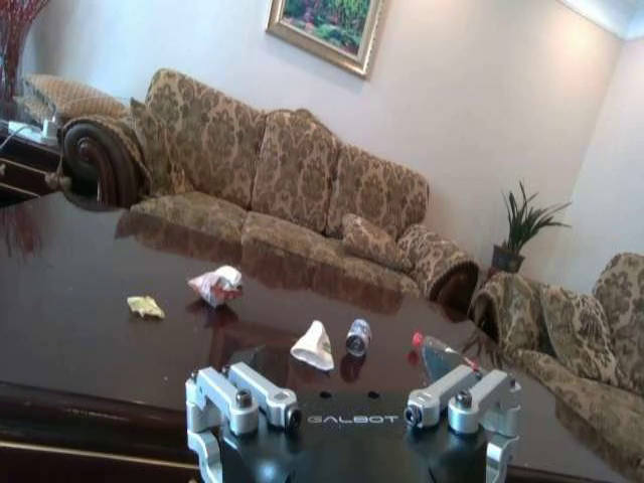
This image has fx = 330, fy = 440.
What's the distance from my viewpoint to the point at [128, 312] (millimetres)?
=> 688 millimetres.
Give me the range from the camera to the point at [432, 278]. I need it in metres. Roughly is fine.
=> 1.98 metres.
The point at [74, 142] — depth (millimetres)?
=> 1507 millimetres.
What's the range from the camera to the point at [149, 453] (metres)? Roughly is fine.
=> 0.51 metres.
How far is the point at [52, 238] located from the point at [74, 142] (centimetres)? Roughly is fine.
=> 89 centimetres.
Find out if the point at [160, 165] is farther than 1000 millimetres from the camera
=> Yep.
